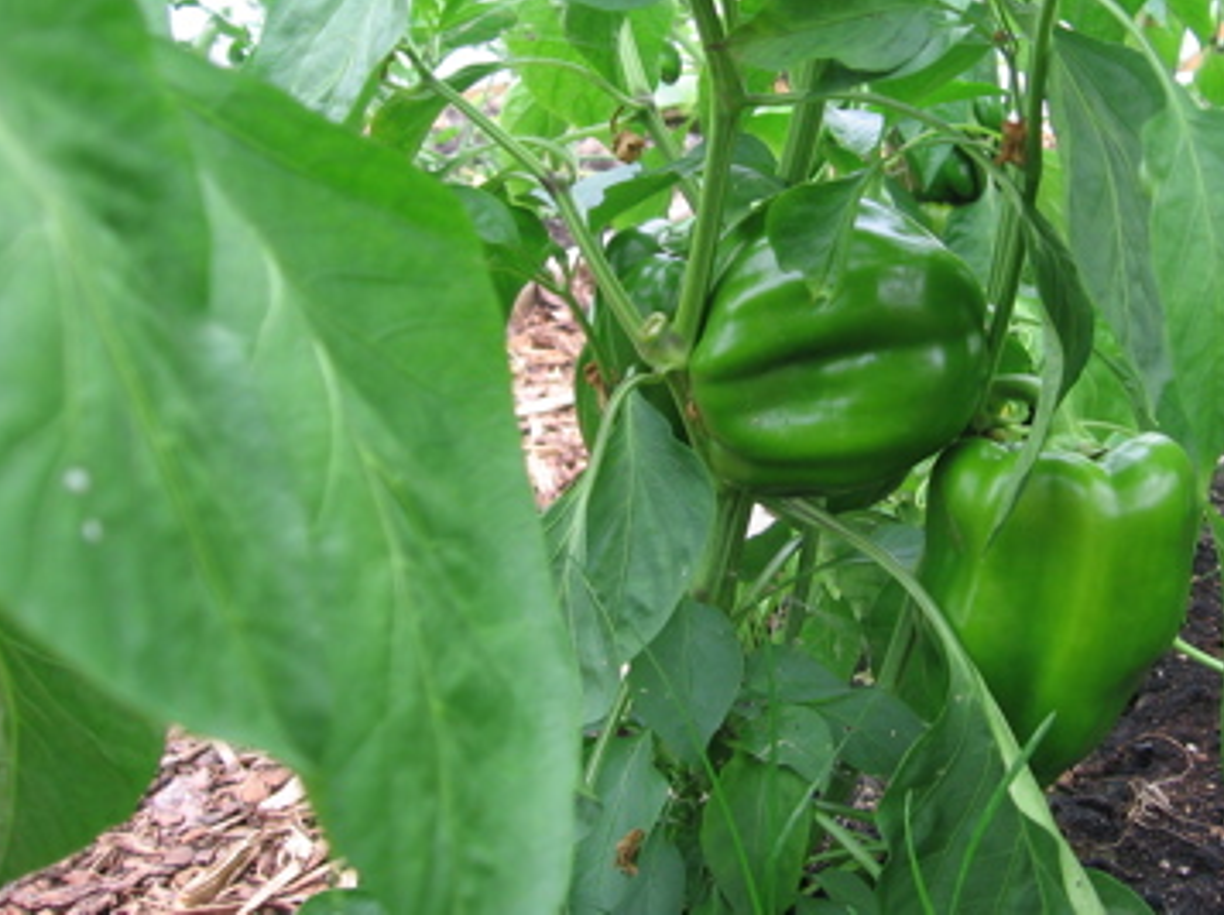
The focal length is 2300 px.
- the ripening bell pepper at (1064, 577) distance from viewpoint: 74.6 centimeters
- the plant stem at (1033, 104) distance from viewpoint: 68.3 centimeters
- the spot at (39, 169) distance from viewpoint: 39.1 centimeters
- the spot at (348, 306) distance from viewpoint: 45.3 centimeters
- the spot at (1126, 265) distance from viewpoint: 65.1 centimeters
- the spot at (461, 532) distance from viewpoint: 45.3 centimeters
